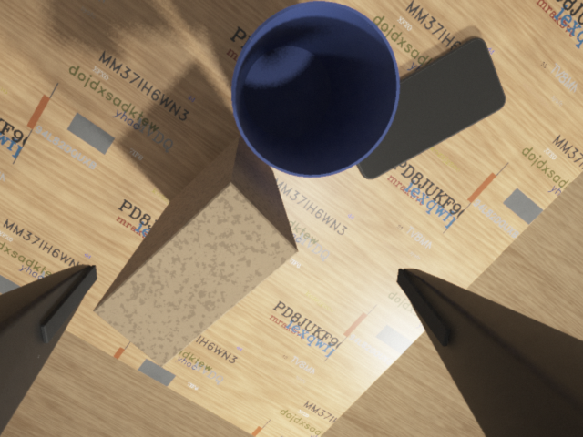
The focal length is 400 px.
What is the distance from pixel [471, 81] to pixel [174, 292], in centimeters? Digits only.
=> 32
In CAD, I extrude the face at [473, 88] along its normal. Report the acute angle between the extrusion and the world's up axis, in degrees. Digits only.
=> 0
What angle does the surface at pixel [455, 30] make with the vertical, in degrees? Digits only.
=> 90
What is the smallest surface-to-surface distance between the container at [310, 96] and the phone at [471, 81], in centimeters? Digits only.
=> 1
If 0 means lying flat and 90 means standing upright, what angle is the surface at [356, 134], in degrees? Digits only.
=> 90
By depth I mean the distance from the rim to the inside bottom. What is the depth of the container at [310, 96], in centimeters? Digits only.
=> 16
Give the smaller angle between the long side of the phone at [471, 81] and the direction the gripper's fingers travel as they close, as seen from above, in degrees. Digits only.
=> 31
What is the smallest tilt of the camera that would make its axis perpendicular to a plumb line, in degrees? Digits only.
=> 71
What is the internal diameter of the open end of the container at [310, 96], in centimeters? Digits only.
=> 8
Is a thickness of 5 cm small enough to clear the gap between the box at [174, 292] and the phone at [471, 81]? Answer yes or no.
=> Yes
